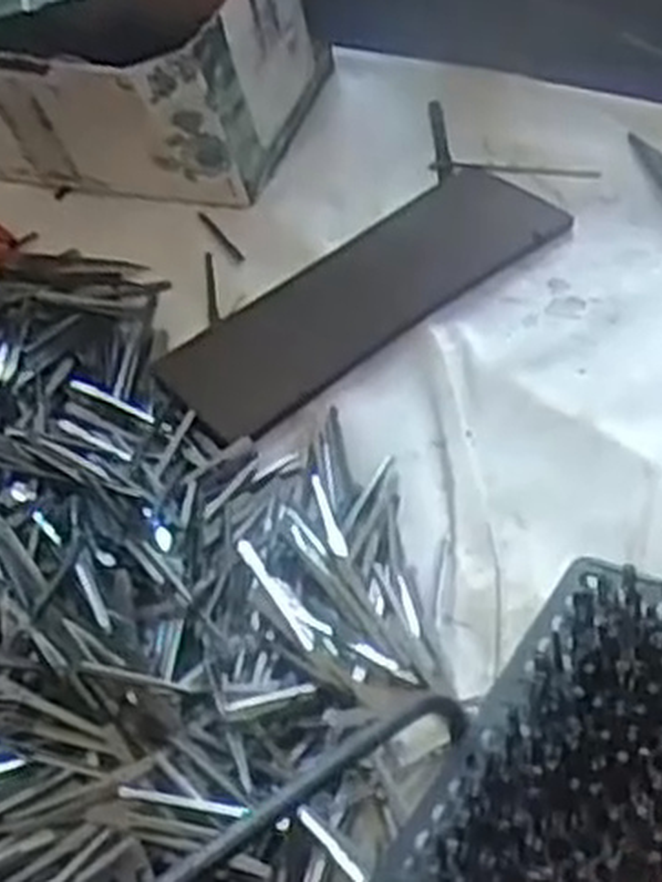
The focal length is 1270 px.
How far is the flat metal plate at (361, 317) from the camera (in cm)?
75.8
